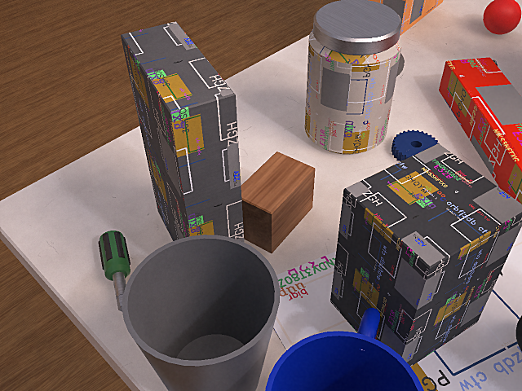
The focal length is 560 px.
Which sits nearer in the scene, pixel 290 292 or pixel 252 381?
pixel 252 381

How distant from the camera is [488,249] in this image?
1.048 ft

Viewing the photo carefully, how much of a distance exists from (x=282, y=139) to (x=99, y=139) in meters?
1.565

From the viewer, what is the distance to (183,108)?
306 millimetres

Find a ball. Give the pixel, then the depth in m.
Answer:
[502,16], 0.658 m

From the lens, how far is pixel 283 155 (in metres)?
0.460

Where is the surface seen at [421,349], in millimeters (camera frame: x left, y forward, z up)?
(-104, 364, -100)

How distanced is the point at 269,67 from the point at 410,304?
0.396 meters

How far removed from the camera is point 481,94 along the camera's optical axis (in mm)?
532

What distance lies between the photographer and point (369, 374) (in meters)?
0.325

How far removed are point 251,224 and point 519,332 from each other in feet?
0.663

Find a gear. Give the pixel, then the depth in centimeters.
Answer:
(411, 143), 53.0 centimeters

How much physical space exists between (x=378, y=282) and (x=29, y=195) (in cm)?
32.6

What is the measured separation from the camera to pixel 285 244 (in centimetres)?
45.4

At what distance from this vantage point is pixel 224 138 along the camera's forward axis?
13.10 inches

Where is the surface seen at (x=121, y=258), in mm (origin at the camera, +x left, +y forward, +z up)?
(106, 423, -48)

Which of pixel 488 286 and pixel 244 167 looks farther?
pixel 244 167

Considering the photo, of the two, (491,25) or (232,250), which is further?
(491,25)

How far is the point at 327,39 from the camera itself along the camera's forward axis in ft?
1.502
